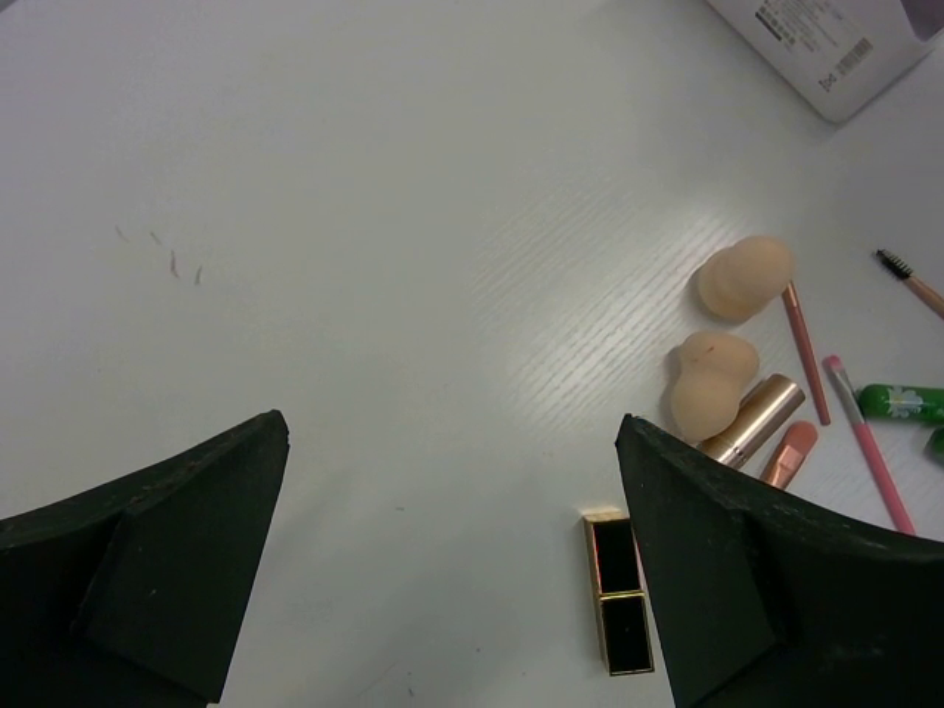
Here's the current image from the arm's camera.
Hooking the green bottle at (916, 404) and towing it rightward across the picture would take it which way, toward the centre or away from the centre?
[A] toward the centre
[B] away from the centre
[B]
Suppose a haze effect is added that grows stronger toward the bottom of the picture; which of the green bottle at (916, 404) or the small brush at (893, 264) looks hazier?
[A] the green bottle
[B] the small brush
[A]
